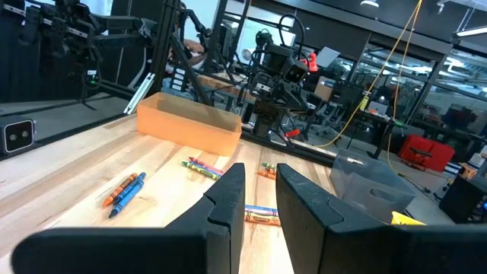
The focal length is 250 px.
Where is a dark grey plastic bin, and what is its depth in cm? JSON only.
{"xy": [369, 186], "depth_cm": 51.1}
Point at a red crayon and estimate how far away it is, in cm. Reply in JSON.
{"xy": [193, 160], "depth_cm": 52.5}
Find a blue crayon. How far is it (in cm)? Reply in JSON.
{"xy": [138, 186], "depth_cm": 38.3}
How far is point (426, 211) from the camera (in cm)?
291.5
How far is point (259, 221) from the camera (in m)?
0.40
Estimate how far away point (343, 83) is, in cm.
371.4
